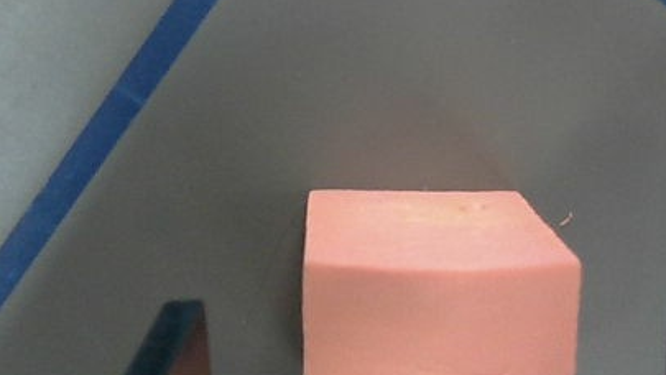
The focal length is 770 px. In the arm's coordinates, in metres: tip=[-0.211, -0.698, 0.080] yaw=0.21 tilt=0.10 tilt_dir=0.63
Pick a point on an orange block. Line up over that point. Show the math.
Orange block: pixel (436, 367)
Where the gripper would land: (426, 295)
Gap right in the picture ≈ 0.001 m
Gap up in the picture ≈ -0.018 m
Picture right, in the arm's axes = (cos(yaw), sin(yaw)) = (cos(0.21), sin(0.21)) = (0.978, 0.208)
Picture up, in the arm's axes = (-sin(yaw), cos(yaw)) = (-0.208, 0.978)
Move = gap right × picture right + gap up × picture up = 0.001 × (0.978, 0.208) + (-0.018) × (-0.208, 0.978) = (0.005, -0.017) m
Goal = tip + move = (-0.211, -0.698) + (0.005, -0.017) = (-0.206, -0.715) m
Distance to move = √(0.005² + (-0.017)²) = 0.018 m
Lined up before the move (within 0.02 m)? 0.018 < 0.02, so yes
